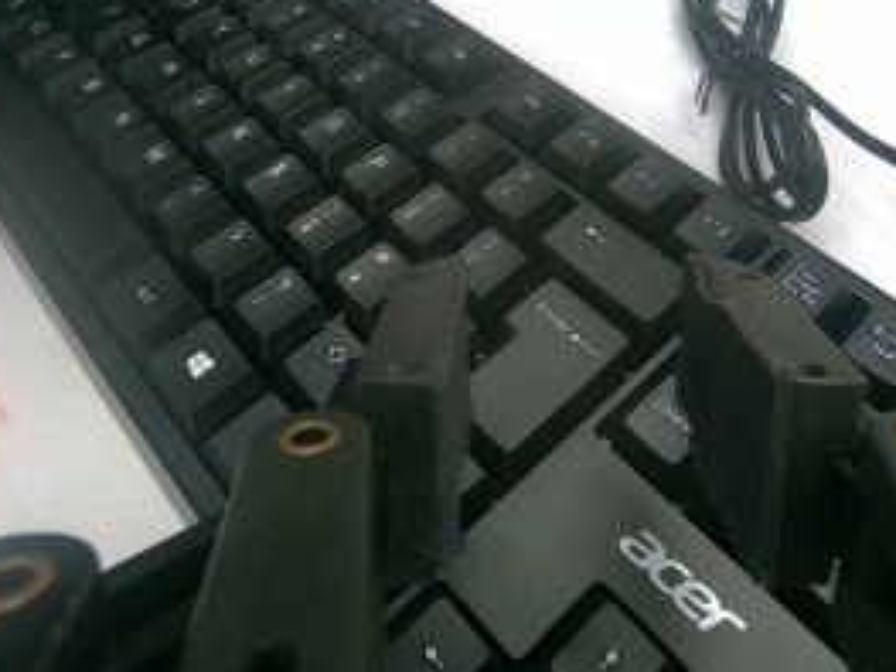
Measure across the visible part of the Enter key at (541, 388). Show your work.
Actual span ≈ 1.9 cm
Edge pixels: (501, 348), (573, 421)
Apparent span = sqrt((573 - 501)^2 + (421 - 348)^2) = 103 px
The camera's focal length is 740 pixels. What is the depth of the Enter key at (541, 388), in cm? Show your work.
Distance = focal length * actual span / apparent span = 740 * 1.9 / 103 = 13.7 cm
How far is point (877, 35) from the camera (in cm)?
23.5
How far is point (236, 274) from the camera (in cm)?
15.8
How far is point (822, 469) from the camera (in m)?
0.074
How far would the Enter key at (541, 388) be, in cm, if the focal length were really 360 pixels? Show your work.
Distance = focal length * actual span / apparent span = 360 * 1.9 / 103 = 6.6 cm
